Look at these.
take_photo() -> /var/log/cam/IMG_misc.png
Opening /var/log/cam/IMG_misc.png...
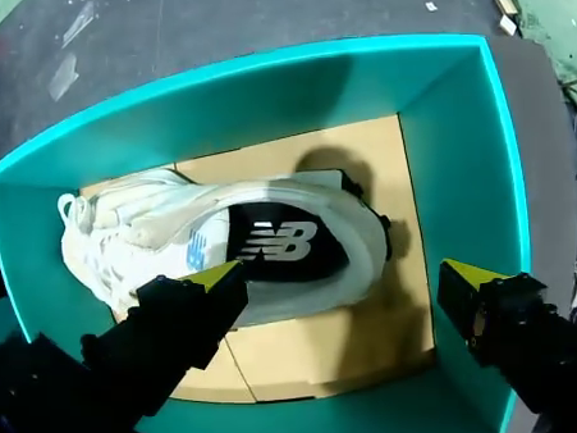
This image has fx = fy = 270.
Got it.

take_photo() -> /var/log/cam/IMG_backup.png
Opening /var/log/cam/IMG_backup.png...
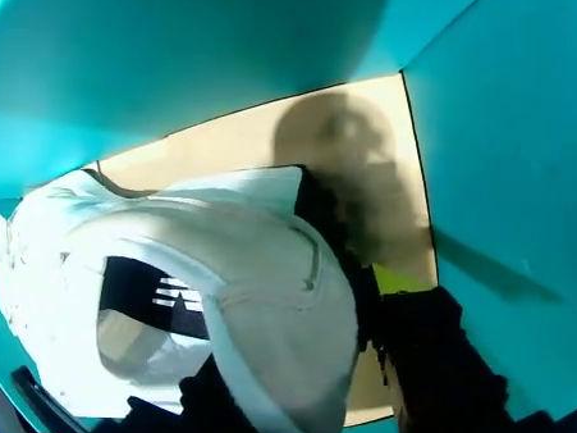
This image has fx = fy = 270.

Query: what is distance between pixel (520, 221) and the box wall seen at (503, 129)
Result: 3.2 centimeters
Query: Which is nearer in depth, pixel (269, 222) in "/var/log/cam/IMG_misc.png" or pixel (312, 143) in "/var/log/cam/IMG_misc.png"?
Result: Pixel (269, 222) in "/var/log/cam/IMG_misc.png"
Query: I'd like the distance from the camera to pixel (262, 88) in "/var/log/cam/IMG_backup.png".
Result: 11.4 centimeters
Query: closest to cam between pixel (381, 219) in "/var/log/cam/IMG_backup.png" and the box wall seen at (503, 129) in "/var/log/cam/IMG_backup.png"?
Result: The box wall seen at (503, 129) in "/var/log/cam/IMG_backup.png"
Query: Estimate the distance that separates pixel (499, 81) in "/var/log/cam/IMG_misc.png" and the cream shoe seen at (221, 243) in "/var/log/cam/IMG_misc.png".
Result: 16.7 centimeters
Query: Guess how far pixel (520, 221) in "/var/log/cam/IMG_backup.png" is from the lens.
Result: 6.8 centimeters
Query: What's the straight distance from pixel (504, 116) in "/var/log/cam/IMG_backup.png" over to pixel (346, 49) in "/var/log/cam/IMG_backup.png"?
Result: 6.2 centimeters
